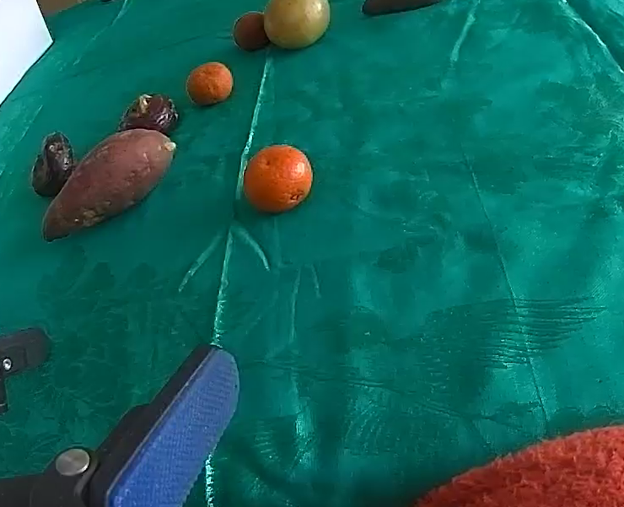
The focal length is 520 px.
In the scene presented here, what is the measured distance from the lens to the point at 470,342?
0.185 m

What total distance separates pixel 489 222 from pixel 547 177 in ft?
0.131

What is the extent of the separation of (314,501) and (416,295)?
90 millimetres

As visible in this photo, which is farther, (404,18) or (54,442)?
(404,18)

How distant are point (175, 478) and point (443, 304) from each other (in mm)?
135

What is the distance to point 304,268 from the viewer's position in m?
0.231

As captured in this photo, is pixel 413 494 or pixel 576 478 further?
pixel 413 494

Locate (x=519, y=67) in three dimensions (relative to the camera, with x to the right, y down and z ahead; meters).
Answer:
(0.126, -0.117, 0.292)

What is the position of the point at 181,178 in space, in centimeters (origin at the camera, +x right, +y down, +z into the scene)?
(-7.9, -4.2, 30.3)

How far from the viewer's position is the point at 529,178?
228 millimetres

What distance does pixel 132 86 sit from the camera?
1.366 ft

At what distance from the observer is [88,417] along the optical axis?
211 mm

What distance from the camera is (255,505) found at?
0.560 ft

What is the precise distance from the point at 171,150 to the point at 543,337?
22.6 centimetres

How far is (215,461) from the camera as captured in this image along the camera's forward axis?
18.3cm

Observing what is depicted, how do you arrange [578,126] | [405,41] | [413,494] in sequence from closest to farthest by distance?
1. [413,494]
2. [578,126]
3. [405,41]

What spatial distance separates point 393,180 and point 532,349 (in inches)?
4.44

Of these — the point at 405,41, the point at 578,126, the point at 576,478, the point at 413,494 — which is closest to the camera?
the point at 576,478

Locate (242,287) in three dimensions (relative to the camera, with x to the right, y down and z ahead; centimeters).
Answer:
(-3.2, 1.5, 23.4)

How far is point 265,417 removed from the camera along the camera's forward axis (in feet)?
0.622

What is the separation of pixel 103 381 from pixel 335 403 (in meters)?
0.111

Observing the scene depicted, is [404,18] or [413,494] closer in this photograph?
[413,494]

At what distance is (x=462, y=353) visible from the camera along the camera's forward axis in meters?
0.183
